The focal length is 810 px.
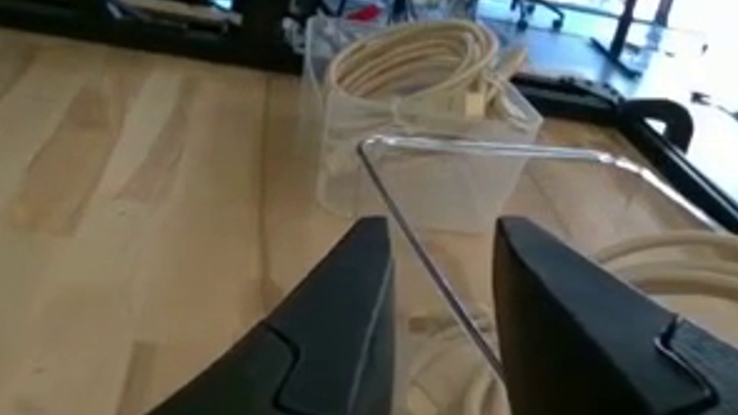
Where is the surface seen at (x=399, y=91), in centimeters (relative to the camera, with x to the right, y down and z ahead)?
(2.2, -8.5, 58.9)

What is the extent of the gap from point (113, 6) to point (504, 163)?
1.334 ft

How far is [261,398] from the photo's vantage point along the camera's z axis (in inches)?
2.53

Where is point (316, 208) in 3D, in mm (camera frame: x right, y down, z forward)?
(-33, 0, 520)

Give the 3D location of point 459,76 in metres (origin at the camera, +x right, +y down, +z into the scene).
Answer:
(0.059, -0.087, 0.531)

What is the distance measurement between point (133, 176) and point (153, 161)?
30 millimetres

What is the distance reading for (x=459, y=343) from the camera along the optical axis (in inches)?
14.80

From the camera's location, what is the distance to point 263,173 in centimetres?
54.9

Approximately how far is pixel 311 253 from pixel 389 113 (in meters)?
0.109

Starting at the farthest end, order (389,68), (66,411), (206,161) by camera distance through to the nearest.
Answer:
(389,68) > (206,161) > (66,411)

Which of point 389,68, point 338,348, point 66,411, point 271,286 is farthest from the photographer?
point 389,68

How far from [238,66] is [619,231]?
0.362 meters

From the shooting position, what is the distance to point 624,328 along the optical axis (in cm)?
7.7

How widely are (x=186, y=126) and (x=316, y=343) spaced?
541 millimetres

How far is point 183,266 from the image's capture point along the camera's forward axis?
1.415 feet

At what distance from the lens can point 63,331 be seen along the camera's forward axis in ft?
1.208

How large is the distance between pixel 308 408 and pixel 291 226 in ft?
1.419

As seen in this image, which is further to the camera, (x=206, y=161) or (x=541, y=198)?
(x=541, y=198)

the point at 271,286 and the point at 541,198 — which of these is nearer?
the point at 271,286

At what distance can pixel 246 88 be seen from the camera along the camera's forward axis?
2.272 ft

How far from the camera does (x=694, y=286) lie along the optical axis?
33.5 cm

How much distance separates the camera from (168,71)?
0.691 meters
